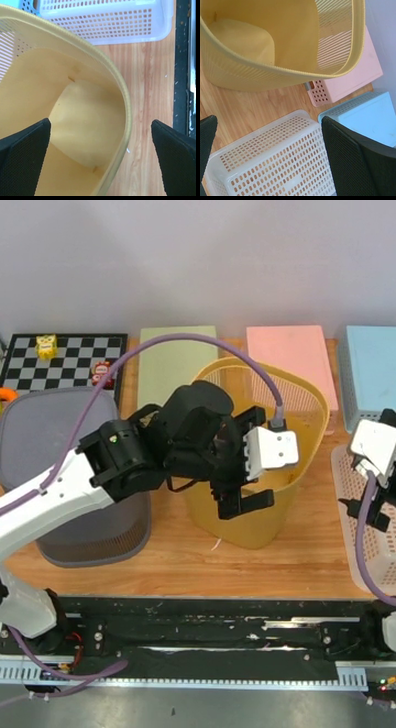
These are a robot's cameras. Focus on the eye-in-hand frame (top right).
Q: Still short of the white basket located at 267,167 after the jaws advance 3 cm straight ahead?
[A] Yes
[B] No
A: [A]
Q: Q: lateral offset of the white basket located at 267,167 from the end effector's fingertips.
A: 1.3 cm to the left
